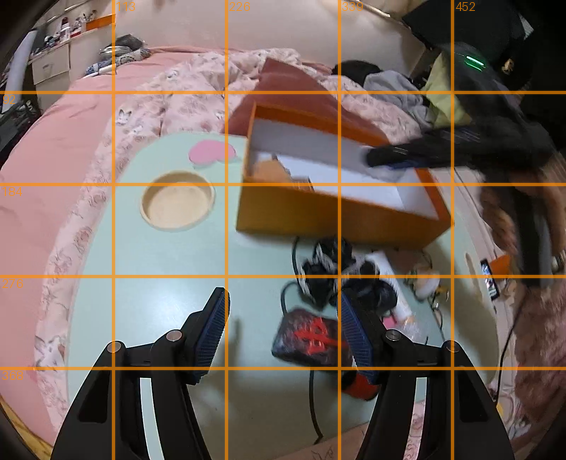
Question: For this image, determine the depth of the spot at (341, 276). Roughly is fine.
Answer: 16 centimeters

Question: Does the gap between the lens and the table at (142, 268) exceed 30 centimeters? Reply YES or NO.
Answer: NO

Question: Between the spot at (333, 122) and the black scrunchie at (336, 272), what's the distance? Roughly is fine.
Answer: 18 centimeters

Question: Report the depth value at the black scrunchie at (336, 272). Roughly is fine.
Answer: 16 centimeters

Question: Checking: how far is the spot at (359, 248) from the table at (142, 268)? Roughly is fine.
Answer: 21 centimeters

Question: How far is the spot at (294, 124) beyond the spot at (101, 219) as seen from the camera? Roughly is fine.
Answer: 6 centimeters

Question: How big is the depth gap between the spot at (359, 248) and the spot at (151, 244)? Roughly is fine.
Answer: 6 centimeters

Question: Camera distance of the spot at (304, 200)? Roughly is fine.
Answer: 16 centimeters

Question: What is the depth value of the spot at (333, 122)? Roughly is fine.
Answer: 23 centimeters

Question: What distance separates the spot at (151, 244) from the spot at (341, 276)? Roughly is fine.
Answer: 16 centimeters

